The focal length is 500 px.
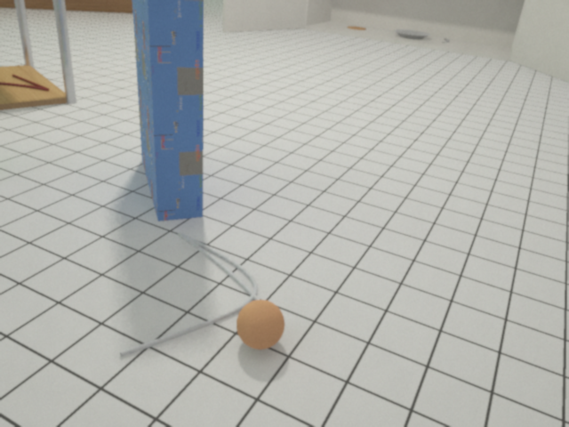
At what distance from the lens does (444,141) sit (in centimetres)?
98.9

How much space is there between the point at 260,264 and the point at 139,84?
331 millimetres

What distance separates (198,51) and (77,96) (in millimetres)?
628

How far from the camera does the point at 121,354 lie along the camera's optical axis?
1.373 feet

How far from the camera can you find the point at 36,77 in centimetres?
112.2

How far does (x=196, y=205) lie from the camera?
632mm

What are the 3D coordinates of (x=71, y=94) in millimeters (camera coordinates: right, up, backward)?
(-430, 240, -1004)

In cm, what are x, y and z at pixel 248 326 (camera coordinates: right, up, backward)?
(-3.0, -9.5, -42.0)

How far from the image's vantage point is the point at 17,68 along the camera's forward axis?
46.60 inches

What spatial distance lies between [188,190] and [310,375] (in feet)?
0.97

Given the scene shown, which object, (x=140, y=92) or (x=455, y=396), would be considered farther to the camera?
(x=140, y=92)

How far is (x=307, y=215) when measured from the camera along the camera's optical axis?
67.0 cm

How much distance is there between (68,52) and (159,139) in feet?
1.74

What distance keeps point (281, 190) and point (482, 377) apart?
389mm

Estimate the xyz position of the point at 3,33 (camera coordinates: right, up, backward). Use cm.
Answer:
(-90.3, 57.8, -159.6)

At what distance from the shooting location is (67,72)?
0.98 meters

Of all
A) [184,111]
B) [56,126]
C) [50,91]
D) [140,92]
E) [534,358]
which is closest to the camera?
[534,358]

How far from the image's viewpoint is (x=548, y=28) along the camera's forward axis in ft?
5.55

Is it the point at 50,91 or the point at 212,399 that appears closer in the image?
the point at 212,399

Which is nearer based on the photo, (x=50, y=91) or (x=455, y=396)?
(x=455, y=396)

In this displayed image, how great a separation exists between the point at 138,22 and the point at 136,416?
1.549 ft

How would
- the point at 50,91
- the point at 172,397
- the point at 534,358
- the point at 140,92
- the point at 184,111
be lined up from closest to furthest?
the point at 172,397 < the point at 534,358 < the point at 184,111 < the point at 140,92 < the point at 50,91

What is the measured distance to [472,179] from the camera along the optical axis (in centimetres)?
82.9
